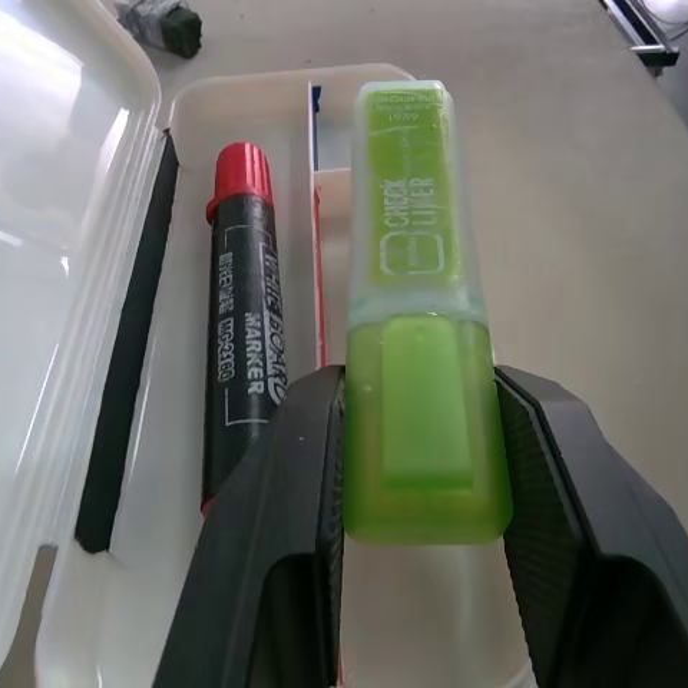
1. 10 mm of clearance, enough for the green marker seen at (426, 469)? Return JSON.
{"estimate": false}
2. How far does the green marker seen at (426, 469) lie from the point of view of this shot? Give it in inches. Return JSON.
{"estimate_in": 3.1}
